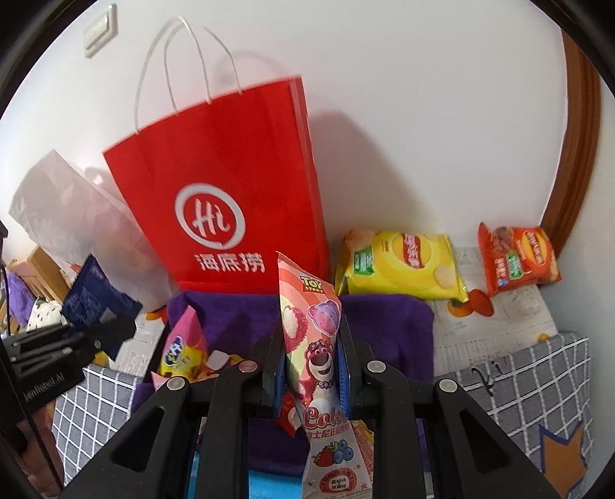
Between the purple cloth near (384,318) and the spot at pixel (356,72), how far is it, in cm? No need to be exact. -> 31 cm
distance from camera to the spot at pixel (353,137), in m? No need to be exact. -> 0.28 m
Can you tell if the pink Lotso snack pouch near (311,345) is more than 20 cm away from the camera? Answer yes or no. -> no
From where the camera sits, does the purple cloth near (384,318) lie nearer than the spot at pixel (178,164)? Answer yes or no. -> no
